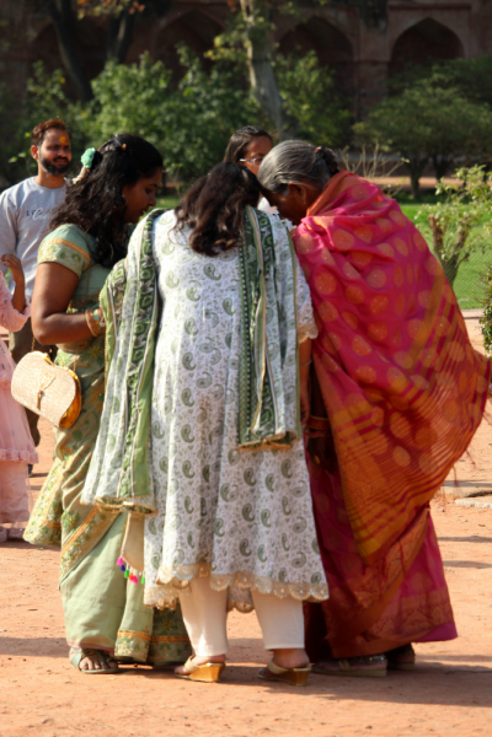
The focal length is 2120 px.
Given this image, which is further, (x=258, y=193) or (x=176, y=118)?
(x=176, y=118)

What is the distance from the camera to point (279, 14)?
2628 inches

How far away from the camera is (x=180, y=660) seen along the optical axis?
23.1 ft

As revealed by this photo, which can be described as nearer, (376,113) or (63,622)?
(63,622)

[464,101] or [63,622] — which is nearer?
[63,622]

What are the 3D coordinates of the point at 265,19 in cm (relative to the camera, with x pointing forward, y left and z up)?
(5028, -45, 830)

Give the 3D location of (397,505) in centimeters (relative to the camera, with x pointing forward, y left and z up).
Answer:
(678, -49, -44)

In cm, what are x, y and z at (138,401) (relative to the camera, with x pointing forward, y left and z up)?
(638, 32, -10)

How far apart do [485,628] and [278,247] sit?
2.25 metres

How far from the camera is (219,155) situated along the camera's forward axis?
158 ft

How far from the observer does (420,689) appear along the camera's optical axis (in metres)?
6.61

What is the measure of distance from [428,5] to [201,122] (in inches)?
821

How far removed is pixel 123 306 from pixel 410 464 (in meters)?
1.07

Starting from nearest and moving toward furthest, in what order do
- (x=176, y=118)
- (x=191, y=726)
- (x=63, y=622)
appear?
(x=191, y=726) < (x=63, y=622) < (x=176, y=118)

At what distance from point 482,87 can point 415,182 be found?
296 inches

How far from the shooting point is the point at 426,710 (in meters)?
6.17

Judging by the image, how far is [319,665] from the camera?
277 inches

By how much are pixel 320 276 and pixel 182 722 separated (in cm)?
145

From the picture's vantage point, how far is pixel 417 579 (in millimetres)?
6977

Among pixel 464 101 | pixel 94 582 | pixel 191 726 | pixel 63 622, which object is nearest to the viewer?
pixel 191 726

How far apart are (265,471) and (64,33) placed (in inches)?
2216

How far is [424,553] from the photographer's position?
704 centimetres

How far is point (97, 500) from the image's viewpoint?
6.39 metres
